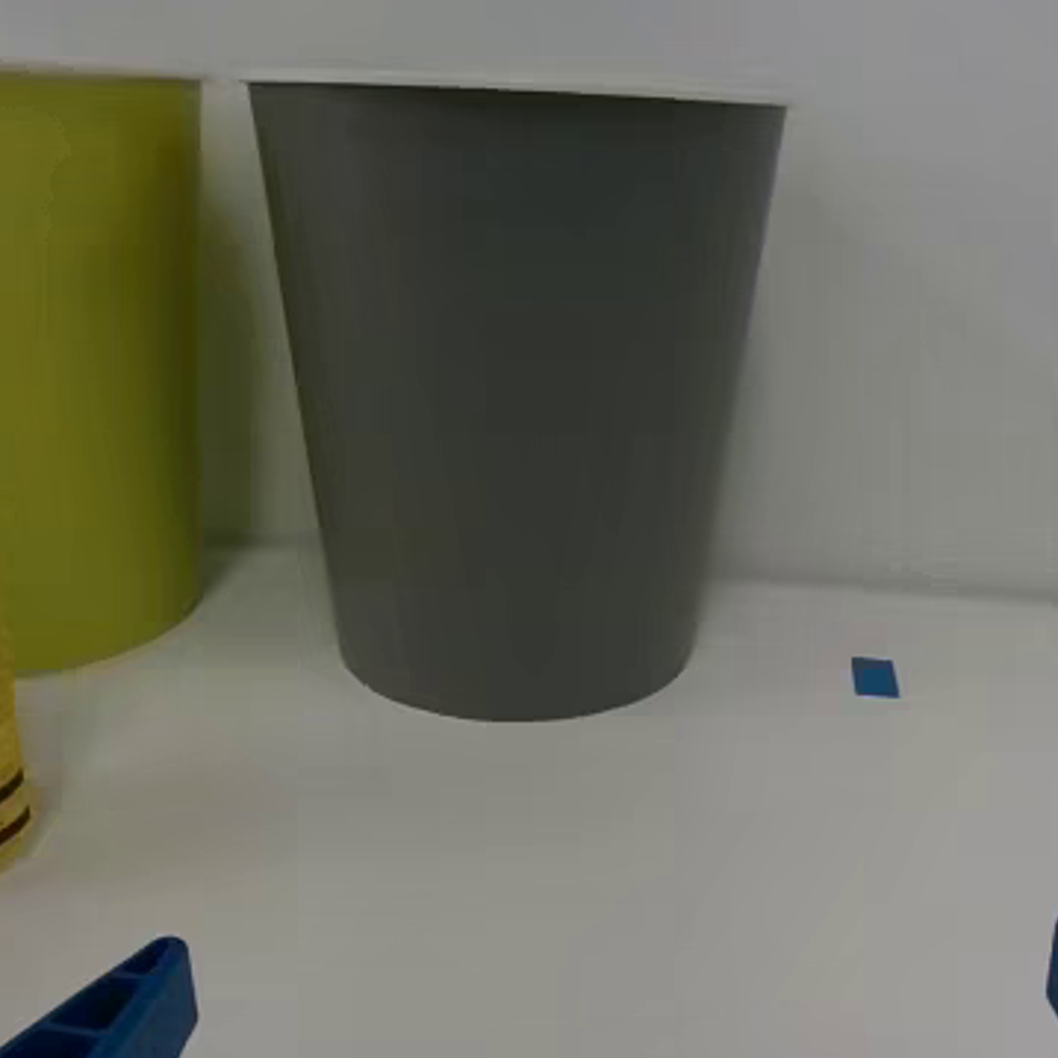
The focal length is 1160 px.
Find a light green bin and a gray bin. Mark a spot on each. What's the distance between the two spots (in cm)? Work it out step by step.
Light green bin: pixel (57, 361), depth ≈ 43.0 cm
Gray bin: pixel (517, 384), depth ≈ 39.9 cm
Gap in the image plane ≈ 17.6 cm
Depth gap = 43.0 − 39.9 = 3.1 cm
Straight-line distance = √(gap in the image plane² + depth gap²) = √(17.6² + 3.1²) = 17.9 cm
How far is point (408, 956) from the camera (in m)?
0.332
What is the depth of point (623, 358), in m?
0.404
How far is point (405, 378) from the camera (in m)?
0.401
